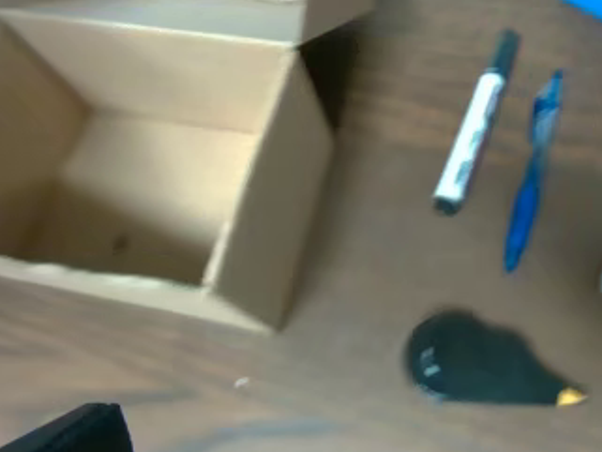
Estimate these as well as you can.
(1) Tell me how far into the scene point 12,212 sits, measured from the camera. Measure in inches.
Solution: 16.7
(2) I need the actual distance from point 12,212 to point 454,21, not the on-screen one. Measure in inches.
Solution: 12.7
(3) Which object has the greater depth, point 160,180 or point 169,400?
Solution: point 160,180
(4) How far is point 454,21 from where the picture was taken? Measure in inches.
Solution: 16.6
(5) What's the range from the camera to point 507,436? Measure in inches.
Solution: 12.4
